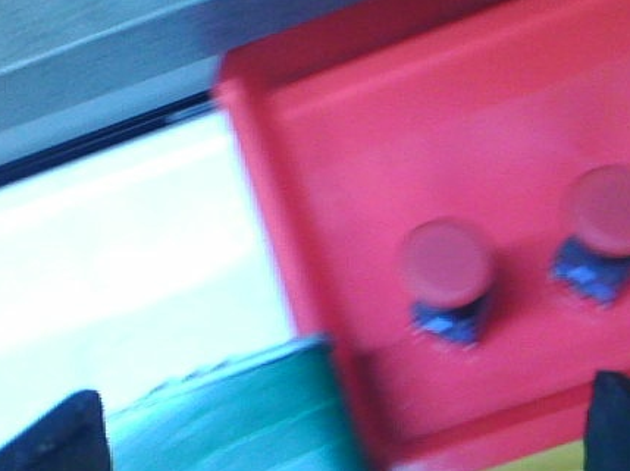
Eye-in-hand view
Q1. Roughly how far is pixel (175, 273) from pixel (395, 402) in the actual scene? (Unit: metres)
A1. 0.138 m

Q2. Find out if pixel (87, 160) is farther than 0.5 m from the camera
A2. no

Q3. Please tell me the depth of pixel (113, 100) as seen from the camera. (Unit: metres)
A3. 0.388 m

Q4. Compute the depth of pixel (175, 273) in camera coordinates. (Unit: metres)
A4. 0.393 m

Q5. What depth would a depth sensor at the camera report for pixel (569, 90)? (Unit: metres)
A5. 0.378 m

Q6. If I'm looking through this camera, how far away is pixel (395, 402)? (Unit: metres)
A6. 0.342 m

